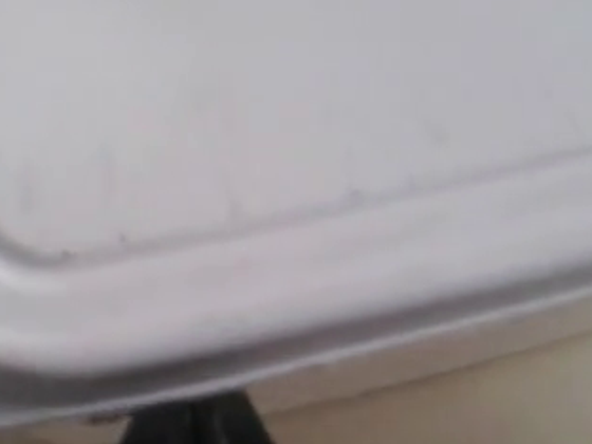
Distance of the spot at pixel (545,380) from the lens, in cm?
17.3 centimeters

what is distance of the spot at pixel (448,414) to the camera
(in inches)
6.6 inches

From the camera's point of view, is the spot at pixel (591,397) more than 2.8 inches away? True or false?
True

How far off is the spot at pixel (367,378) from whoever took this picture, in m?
0.164 meters

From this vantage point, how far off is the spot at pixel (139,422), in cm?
10.4 centimeters

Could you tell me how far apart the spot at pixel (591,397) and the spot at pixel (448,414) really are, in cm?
2.6 centimeters

